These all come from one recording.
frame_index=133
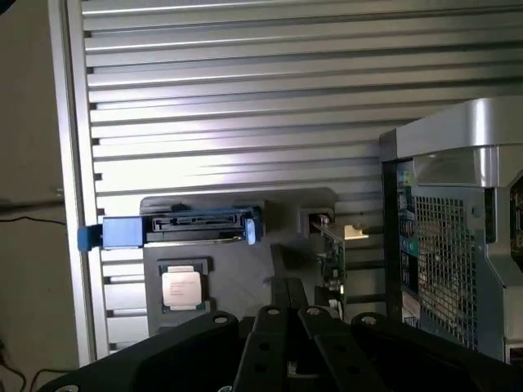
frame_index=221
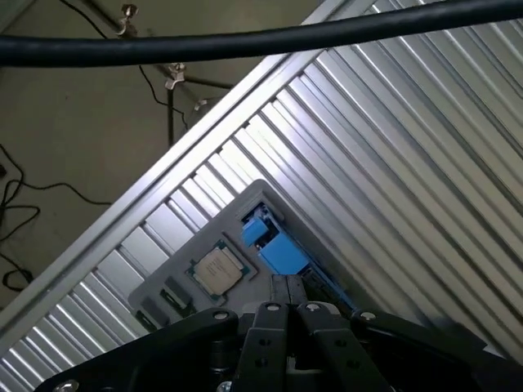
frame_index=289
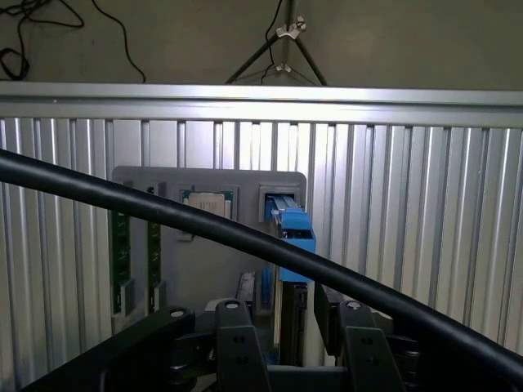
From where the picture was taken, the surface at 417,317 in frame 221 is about 36.4 centimetres away.
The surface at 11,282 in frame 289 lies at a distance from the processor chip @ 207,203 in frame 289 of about 25.5 centimetres.
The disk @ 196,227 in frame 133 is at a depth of 21.1 centimetres.
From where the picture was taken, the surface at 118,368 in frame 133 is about 7.8 centimetres away.
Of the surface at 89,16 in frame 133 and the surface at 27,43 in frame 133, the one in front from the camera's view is the surface at 89,16 in frame 133.
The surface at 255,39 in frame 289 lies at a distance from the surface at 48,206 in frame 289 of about 101.9 centimetres.
